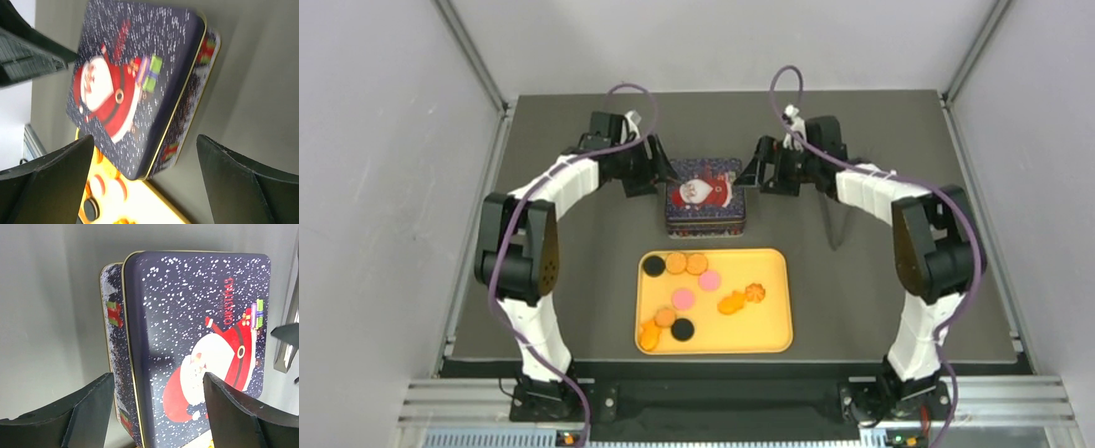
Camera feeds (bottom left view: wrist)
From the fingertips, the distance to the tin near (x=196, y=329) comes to 5.1 centimetres.
